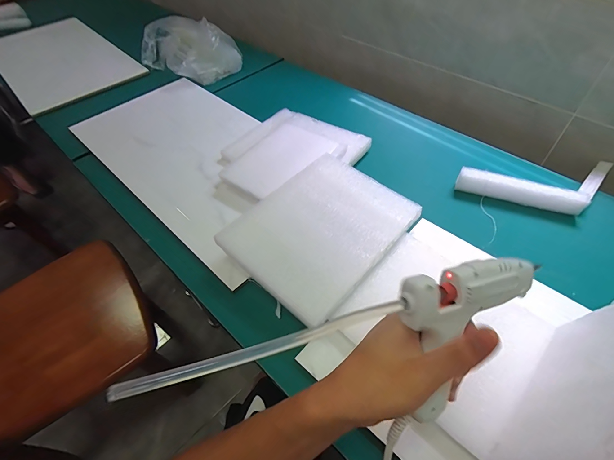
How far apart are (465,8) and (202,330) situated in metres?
1.28

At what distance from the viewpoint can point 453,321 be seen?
0.686ft

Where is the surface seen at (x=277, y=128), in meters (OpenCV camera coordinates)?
(-0.058, -0.202, 0.644)

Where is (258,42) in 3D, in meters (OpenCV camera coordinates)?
(-0.171, -0.673, 1.163)

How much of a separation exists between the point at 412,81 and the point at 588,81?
392 millimetres

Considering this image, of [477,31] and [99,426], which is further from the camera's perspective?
[99,426]

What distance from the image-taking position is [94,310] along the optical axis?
82.7 cm

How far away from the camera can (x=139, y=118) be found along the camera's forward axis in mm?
843

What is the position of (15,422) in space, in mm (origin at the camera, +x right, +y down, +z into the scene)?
(-629, 417, 702)

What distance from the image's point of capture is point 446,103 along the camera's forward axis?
80.8 centimetres

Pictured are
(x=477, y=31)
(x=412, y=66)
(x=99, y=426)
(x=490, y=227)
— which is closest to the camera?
(x=490, y=227)

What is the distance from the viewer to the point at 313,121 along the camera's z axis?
672mm

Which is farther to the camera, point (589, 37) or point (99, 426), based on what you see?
point (99, 426)

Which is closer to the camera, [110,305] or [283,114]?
[283,114]

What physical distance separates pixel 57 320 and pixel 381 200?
2.840ft

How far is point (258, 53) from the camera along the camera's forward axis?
35.75 inches

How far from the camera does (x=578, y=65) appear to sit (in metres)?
0.58

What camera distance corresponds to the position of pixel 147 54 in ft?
2.91

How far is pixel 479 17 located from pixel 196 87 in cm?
66.6

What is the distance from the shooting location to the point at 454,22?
2.292ft

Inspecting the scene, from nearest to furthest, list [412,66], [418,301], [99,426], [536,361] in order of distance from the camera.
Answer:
[418,301]
[536,361]
[412,66]
[99,426]

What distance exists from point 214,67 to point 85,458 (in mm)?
1191

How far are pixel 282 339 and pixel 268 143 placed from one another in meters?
0.49
